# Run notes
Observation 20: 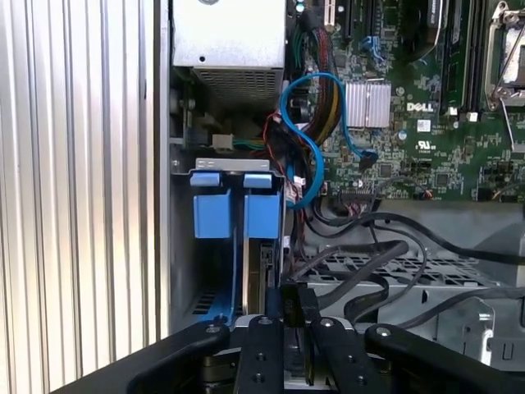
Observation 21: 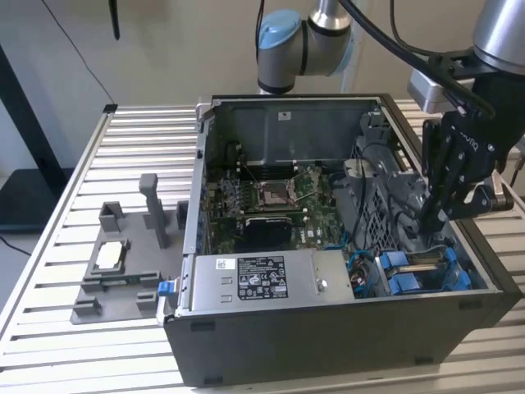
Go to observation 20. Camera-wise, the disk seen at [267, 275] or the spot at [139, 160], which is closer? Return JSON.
{"result": "disk seen at [267, 275]"}

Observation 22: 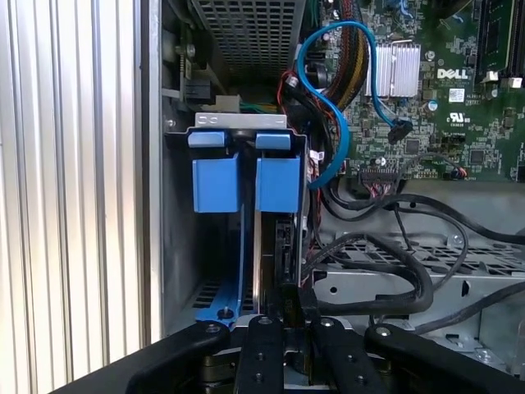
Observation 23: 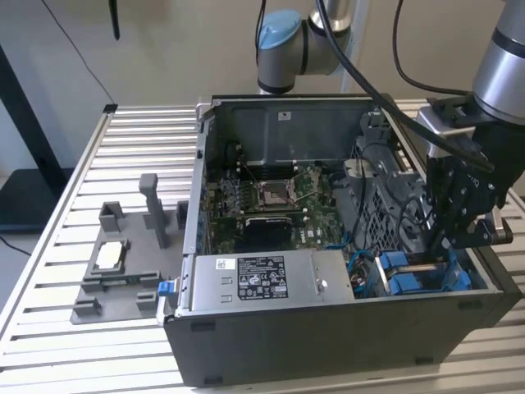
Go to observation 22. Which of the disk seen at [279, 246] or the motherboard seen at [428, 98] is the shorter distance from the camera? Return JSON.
{"result": "disk"}

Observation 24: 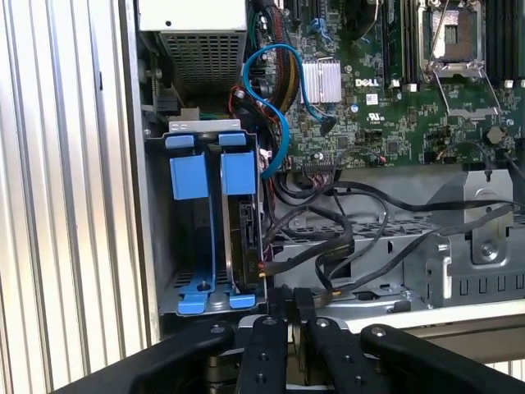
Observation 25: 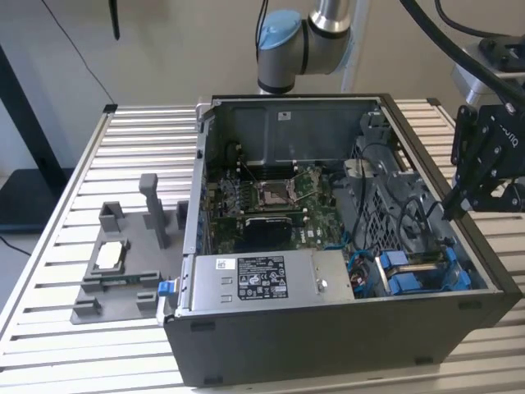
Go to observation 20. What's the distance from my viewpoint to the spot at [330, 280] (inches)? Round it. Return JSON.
{"result_in": 10}

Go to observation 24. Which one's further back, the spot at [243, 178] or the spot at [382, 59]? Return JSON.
{"result": "spot at [382, 59]"}

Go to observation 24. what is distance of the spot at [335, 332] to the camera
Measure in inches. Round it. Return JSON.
{"result_in": 4}

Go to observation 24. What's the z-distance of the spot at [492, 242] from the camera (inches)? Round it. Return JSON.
{"result_in": 11}

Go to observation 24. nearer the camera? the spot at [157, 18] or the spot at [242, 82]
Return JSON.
{"result": "spot at [157, 18]"}

